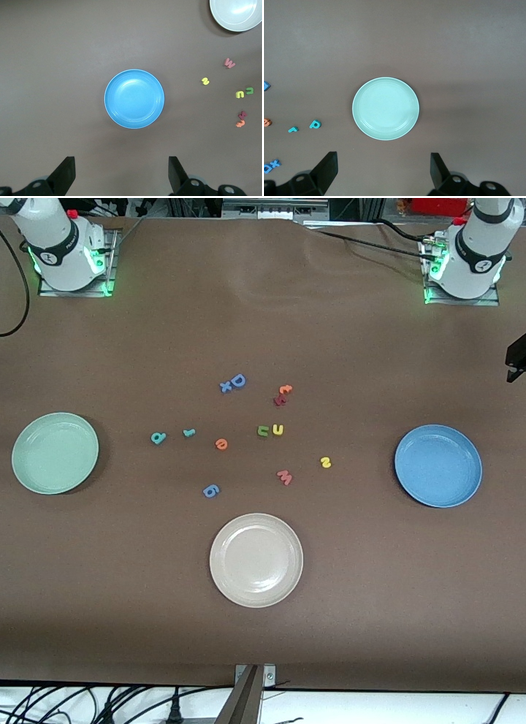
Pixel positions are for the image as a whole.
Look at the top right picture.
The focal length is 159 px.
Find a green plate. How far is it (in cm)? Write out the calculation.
Pixel: (385, 108)
Opposite edges: (352, 109), (419, 109)
Size in the image = 419 - 352 = 67 px
Physical size ≈ 20.2 cm
Distance from the camera = focal length × physical size / size in the image = 159 × 20.2 / 67 = 47.9 cm
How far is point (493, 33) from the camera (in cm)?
45.5
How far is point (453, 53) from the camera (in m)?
0.465
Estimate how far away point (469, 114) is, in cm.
51.8
